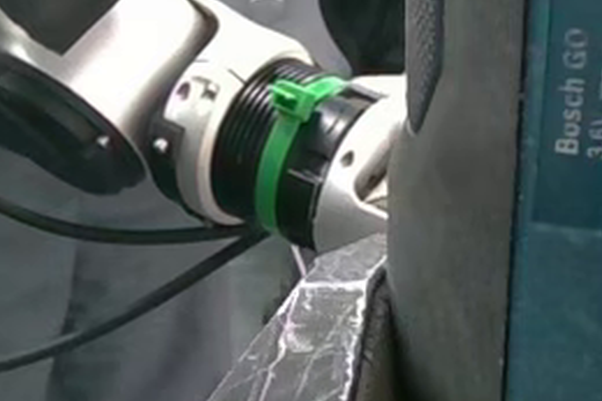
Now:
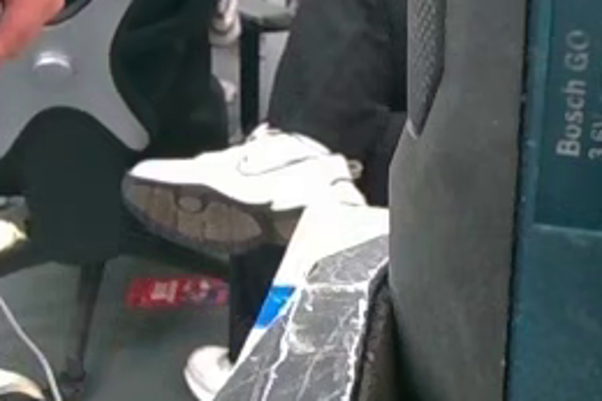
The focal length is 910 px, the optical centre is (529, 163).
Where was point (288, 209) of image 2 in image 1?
hidden
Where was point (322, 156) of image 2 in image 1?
hidden
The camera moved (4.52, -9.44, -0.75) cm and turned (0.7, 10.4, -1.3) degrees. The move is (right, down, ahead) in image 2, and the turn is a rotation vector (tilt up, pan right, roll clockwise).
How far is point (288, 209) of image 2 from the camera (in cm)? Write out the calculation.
Match in image 1: hidden, so can't triangulate
Depth ~ 102.0 cm
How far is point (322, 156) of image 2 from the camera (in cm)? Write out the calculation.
Match in image 1: hidden, so can't triangulate
Depth ~ 111.8 cm
